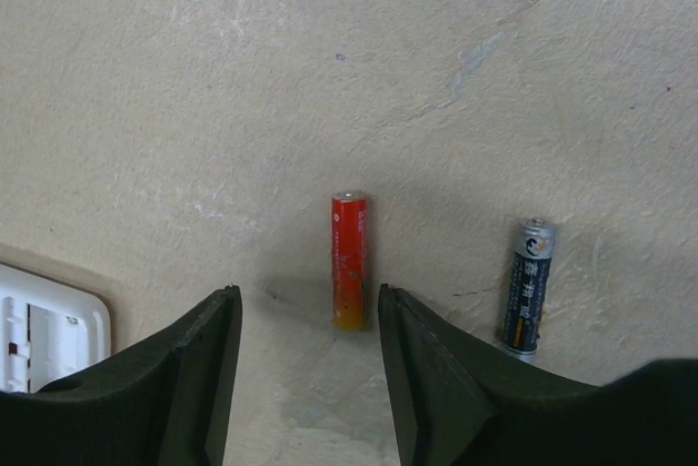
fingertip plane to the reddish-orange battery near column 348, row 201: 14 millimeters
the reddish-orange battery near column 348, row 201 left-right relation to gripper: Right
lateral move to align with the dark battery near column 538, row 231: 62 millimeters right
